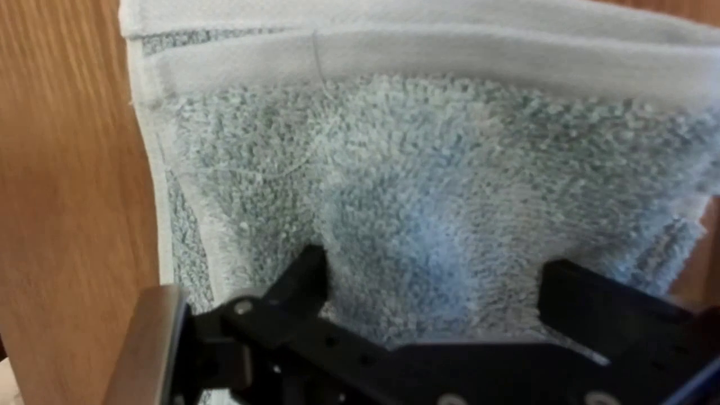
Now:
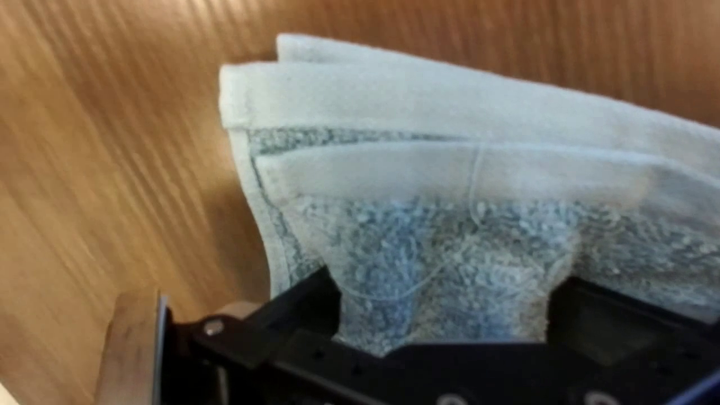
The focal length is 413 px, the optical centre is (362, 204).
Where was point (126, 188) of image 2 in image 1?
out of view
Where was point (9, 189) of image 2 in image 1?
out of view
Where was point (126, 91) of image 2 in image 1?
out of view
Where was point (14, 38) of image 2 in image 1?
out of view
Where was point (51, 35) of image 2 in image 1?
out of view
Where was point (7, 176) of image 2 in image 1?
out of view
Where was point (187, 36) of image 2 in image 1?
out of view
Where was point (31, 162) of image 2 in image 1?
out of view
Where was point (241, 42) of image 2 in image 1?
out of view
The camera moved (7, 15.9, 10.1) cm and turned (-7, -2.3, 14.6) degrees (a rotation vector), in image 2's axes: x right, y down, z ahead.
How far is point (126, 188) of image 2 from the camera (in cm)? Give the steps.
In image 1: out of view, so can't triangulate
Estimated depth ~ 13.3 cm
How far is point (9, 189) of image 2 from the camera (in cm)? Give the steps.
In image 1: out of view, so can't triangulate
Estimated depth ~ 13.6 cm
